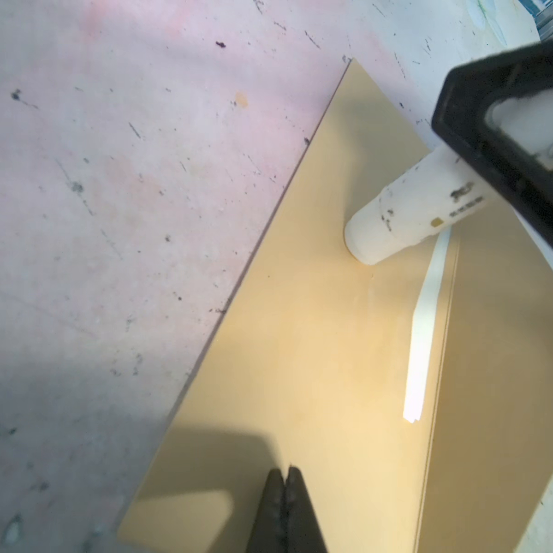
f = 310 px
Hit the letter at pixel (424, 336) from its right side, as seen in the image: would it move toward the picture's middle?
yes
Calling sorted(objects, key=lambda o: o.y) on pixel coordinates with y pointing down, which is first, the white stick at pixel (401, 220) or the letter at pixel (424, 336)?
the white stick
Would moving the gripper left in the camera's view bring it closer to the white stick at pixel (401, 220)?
no
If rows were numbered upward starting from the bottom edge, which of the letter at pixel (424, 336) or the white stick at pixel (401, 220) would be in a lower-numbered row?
the letter
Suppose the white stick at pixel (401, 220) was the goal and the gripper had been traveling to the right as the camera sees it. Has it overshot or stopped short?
stopped short
